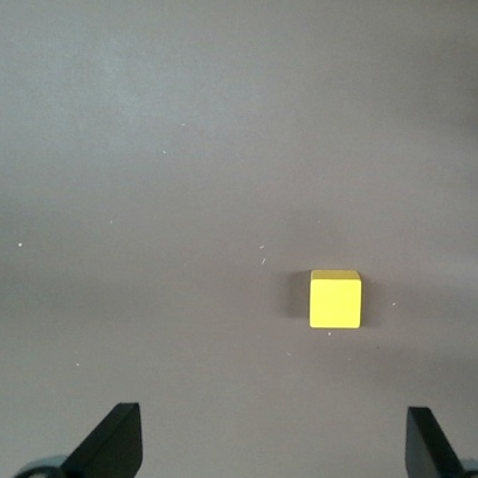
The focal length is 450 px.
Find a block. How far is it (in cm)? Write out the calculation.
Location: (334, 289)
Endpoints: (335, 270), (335, 327)
Size in pixels = 327 - 270 = 57 px
Actual size ≈ 5.8 cm
Depth = focal length · actual size / size in pixels = 450 · 5.8 / 57 = 45.8 cm
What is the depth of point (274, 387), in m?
0.51
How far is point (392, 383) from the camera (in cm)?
50.9
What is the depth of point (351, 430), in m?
0.52
